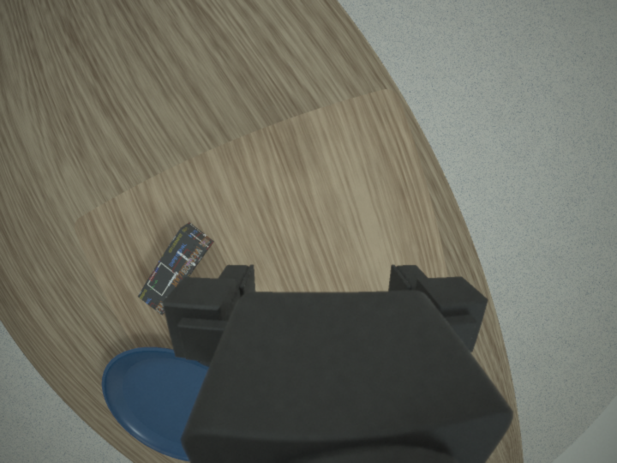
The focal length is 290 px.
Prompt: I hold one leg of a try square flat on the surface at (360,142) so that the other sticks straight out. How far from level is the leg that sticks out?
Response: 90°

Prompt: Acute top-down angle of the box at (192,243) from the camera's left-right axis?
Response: 50°

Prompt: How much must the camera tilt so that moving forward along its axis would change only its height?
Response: 13°

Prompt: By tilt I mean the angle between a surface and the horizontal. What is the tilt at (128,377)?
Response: 2°

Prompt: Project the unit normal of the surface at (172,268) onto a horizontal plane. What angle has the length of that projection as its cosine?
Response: 90°

